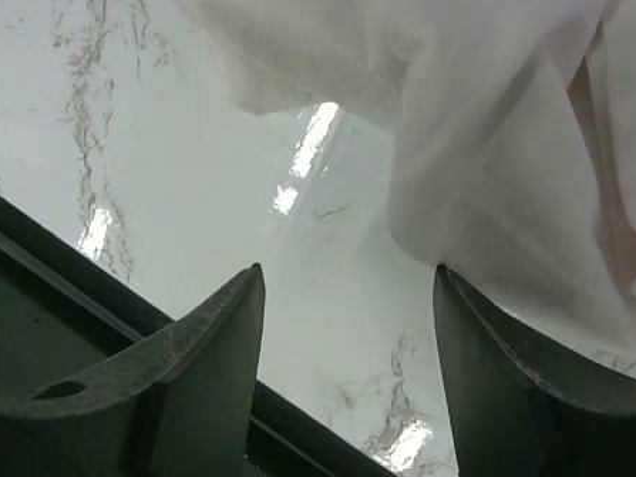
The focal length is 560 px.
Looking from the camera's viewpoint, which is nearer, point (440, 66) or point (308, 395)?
point (440, 66)

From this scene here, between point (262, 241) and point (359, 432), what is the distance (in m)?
0.082

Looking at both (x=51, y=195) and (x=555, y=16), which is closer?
(x=555, y=16)

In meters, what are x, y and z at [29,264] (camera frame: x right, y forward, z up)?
(-0.131, 0.261, -0.011)

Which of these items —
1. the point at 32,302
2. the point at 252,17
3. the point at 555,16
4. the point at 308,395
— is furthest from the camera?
the point at 32,302

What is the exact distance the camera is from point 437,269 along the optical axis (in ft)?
0.482

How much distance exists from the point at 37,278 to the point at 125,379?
0.204m

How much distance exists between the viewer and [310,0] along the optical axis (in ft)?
0.411

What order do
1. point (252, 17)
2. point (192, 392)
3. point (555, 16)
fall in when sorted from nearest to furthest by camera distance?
point (192, 392) → point (555, 16) → point (252, 17)

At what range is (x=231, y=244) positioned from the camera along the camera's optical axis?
0.695 ft

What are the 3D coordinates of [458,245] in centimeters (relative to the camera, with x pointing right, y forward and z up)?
(3.6, 14.0, -0.2)

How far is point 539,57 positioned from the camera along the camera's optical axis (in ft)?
0.371

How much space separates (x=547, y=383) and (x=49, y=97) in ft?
0.715

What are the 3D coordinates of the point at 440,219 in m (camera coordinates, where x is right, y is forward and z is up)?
(0.031, 0.137, 0.005)

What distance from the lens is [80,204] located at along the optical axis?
0.235 m

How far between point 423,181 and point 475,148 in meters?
0.015

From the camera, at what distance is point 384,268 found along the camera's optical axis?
0.191m

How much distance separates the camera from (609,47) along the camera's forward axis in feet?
0.416

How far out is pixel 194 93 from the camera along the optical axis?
0.199m

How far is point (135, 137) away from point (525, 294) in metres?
0.152

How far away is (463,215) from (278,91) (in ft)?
0.201

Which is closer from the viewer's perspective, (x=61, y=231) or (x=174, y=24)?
(x=174, y=24)

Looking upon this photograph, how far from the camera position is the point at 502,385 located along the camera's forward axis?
0.266 feet
